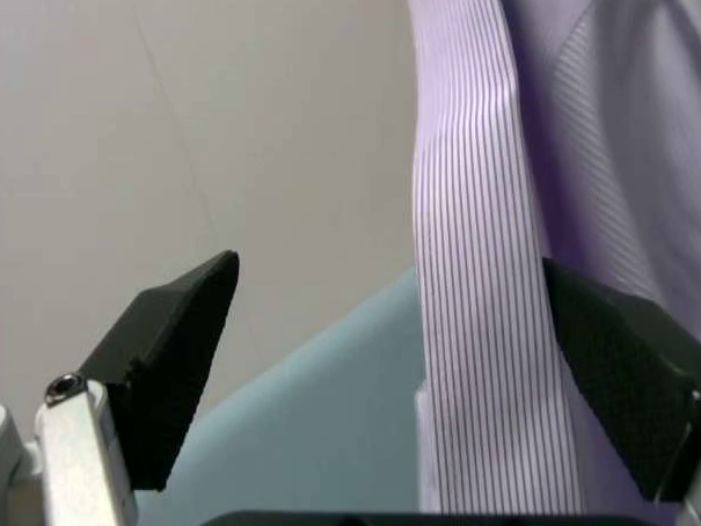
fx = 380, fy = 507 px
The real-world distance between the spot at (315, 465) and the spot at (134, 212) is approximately 41.9 centimetres.
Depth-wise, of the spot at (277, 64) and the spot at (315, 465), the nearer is the spot at (315, 465).
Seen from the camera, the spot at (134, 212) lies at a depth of 61.5 centimetres.
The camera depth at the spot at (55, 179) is 59.3 centimetres.
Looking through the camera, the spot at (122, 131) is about 62.4 centimetres away.
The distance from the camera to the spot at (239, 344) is 63.2 centimetres.
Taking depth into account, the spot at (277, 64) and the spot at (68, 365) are 50.5 centimetres apart.
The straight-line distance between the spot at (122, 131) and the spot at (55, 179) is 11.2 centimetres.
